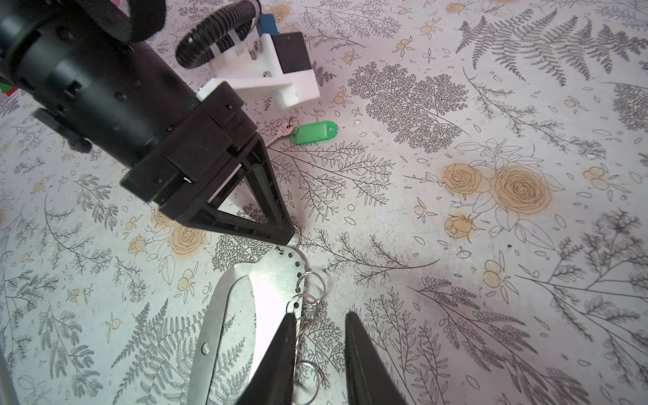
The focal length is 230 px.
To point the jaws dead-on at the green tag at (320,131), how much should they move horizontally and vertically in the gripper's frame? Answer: right 3 mm, up 39 mm
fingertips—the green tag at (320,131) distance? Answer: approx. 179 mm
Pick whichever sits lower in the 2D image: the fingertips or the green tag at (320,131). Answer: the fingertips
